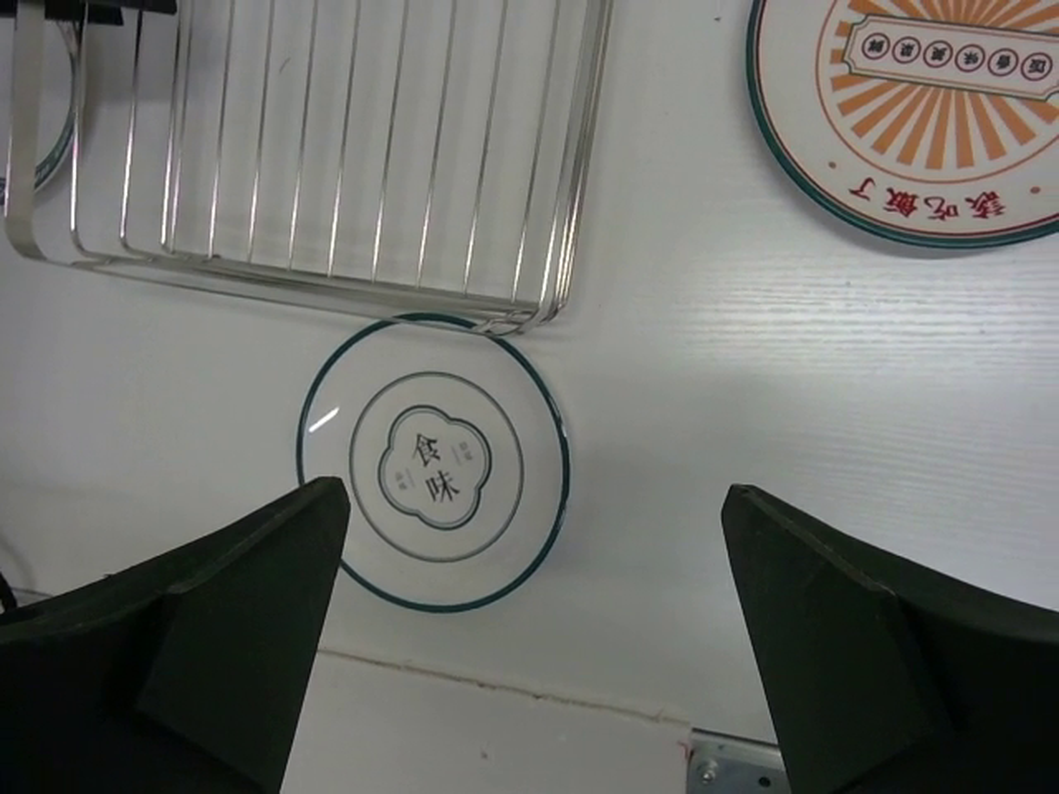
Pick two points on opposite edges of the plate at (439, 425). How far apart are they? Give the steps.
Actual size ≈ 18.5 cm
Edges: (369, 326), (504, 596)
Size in pixels = √((504 − 369)² + (596 − 326)²) = 302 px
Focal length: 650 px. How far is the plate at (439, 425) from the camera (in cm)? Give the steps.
Depth = focal length × actual size / size in pixels = 650 × 18.5 / 302 = 39.8 cm
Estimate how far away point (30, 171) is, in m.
0.464
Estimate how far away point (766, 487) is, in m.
0.348
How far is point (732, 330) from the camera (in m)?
0.347
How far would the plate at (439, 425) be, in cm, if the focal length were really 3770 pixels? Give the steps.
Depth = focal length × actual size / size in pixels = 3770 × 18.5 / 302 = 230.9 cm
